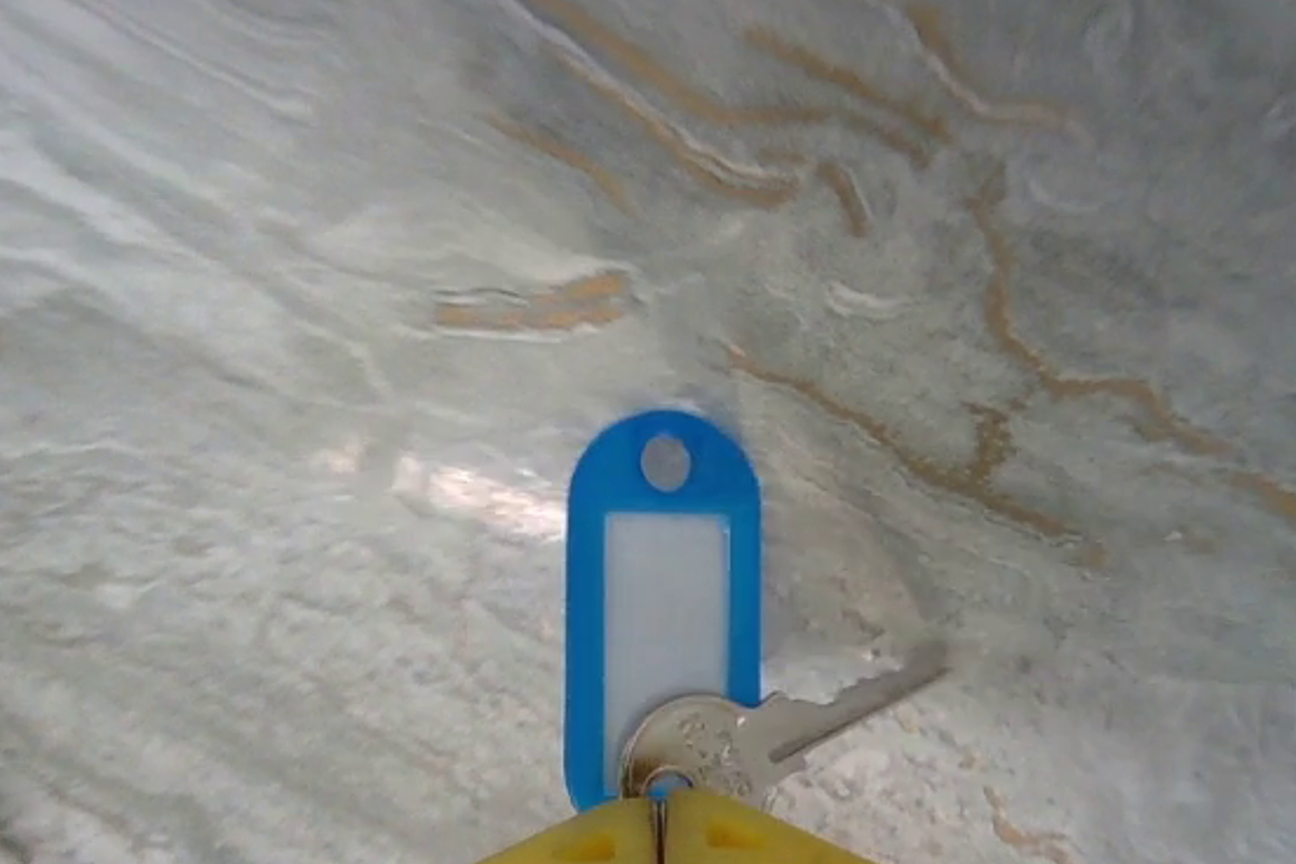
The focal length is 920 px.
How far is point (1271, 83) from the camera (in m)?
0.08
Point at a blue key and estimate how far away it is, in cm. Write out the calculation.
Pixel: (663, 578)
Edge pixels: (564, 610), (759, 610)
Apparent size = 759 − 564 = 195 px
Physical size ≈ 2.4 cm
Distance from the camera = focal length × physical size / apparent size = 920 × 2.4 / 195 = 11.3 cm
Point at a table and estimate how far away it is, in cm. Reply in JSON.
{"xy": [250, 235], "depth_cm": 10.8}
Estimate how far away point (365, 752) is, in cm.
13.3
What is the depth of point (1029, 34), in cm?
8.5
